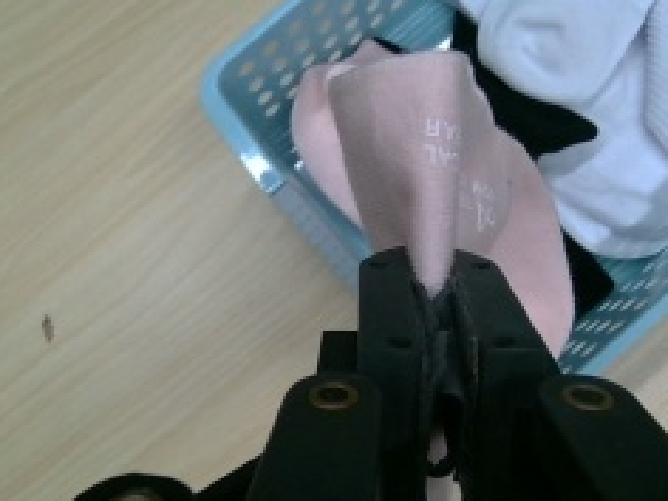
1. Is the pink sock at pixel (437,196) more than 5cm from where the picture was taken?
Yes
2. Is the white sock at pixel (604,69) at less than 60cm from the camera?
Yes
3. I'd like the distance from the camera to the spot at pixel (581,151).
32.5cm
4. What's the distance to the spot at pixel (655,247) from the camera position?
30.9cm
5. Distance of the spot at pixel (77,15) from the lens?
39.0cm
